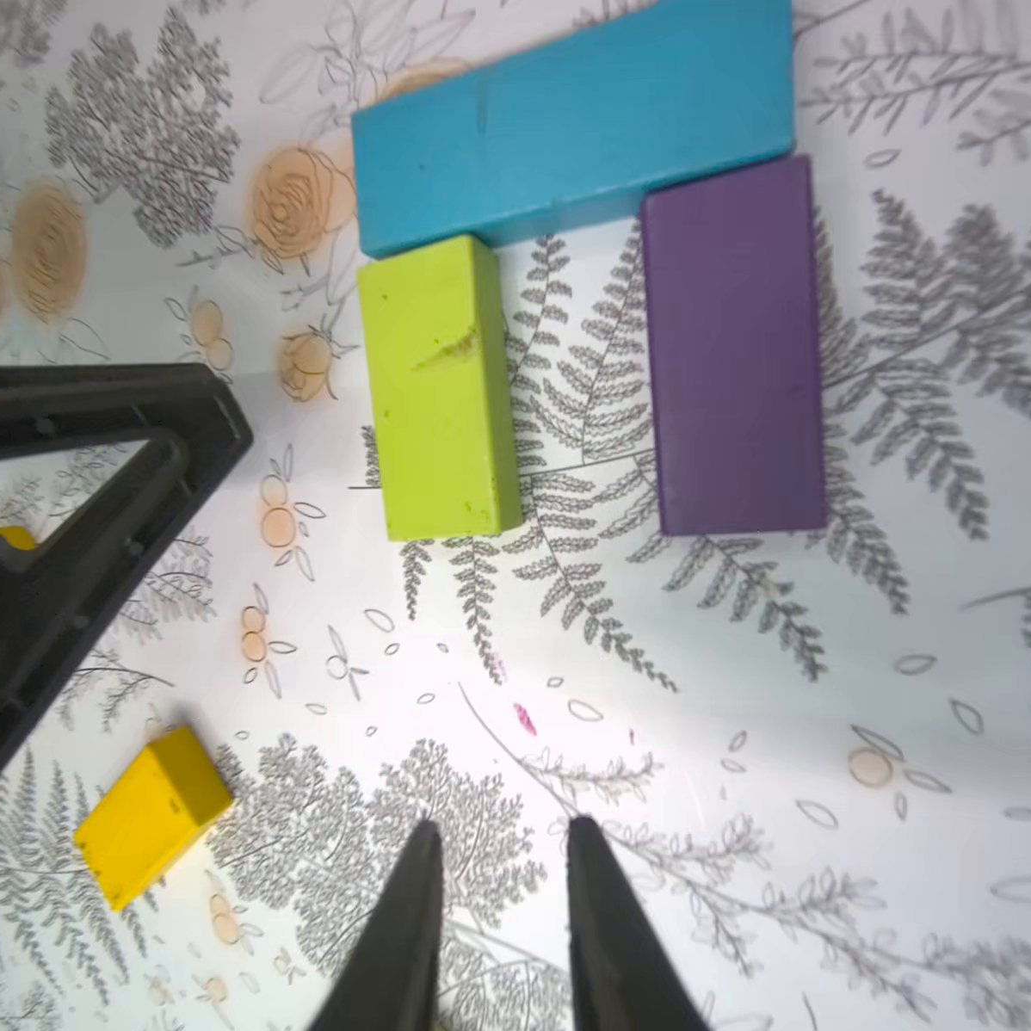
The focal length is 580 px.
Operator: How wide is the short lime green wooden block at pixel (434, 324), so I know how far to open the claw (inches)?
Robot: 1.2 in, roughly.
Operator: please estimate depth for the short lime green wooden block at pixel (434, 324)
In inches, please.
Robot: Close to 4.8 in.
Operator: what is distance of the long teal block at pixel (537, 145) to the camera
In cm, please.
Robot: The long teal block at pixel (537, 145) sits about 11.1 cm away.
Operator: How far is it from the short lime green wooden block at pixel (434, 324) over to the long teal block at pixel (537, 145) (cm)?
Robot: The distance is about 3.7 cm.
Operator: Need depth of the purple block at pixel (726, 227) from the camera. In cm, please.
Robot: Looks like 9.9 cm.
